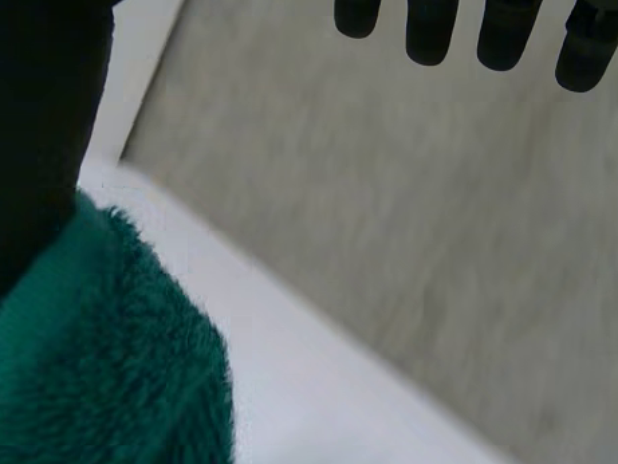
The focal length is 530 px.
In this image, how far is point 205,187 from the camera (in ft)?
2.789

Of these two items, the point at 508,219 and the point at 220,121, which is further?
the point at 220,121

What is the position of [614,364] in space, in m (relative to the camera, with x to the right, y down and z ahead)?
(0.329, 0.142, 0.546)

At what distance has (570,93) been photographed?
0.579 m

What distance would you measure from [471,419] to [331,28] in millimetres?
544

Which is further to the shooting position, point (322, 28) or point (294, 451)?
point (322, 28)

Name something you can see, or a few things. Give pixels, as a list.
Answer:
- towel [70, 427]

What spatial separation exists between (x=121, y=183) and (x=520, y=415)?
2.156 ft

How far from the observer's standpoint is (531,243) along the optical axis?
59.3 cm

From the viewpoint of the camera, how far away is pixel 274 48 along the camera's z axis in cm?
78.4

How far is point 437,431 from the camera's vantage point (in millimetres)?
587

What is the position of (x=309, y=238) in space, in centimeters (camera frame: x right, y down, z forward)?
(0.1, 0.9, 74.9)

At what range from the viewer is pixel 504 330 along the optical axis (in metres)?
0.607

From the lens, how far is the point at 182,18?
87.7 cm

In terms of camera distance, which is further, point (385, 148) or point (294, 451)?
point (385, 148)

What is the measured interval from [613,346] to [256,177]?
20.38 inches

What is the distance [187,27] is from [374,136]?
39.1 centimetres

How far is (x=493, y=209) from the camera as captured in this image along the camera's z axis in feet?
2.024
